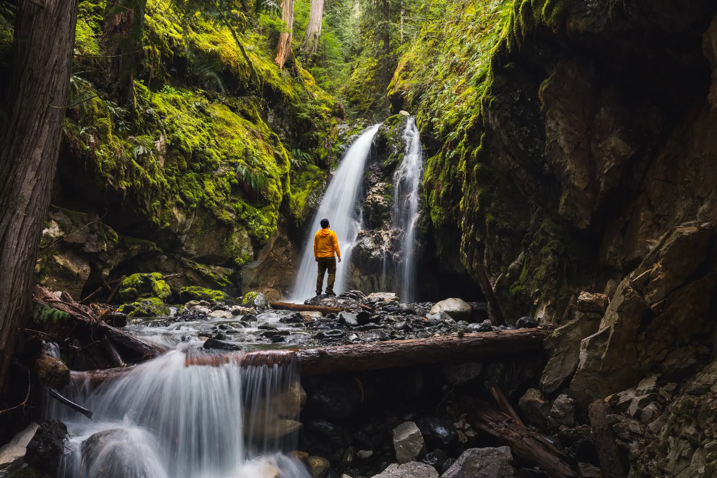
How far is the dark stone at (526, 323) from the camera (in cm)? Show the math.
Opposite edges: (515, 326), (536, 324)
Physical size ≈ 31.8 cm
Size in the image = sqrt((536 - 515)^2 + (326 - 324)^2) = 21 px
Focal length ≈ 380 px
Depth = focal length * physical size / size in the image = 380 * 31.8 / 21 = 575.4 cm
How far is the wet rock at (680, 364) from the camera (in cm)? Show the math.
Opposite edges: (661, 372), (694, 355)
Physical size ≈ 29.4 cm
Size in the image = sqrt((694 - 661)^2 + (372 - 355)^2) = 37 px
Depth = focal length * physical size / size in the image = 380 * 29.4 / 37 = 301.9 cm
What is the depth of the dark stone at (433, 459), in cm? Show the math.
Opposite edges: (422, 458), (444, 471)
Physical size ≈ 25.6 cm
Size in the image = sqrt((444 - 422)^2 + (471 - 458)^2) = 26 px
Depth = focal length * physical size / size in the image = 380 * 25.6 / 26 = 374.2 cm
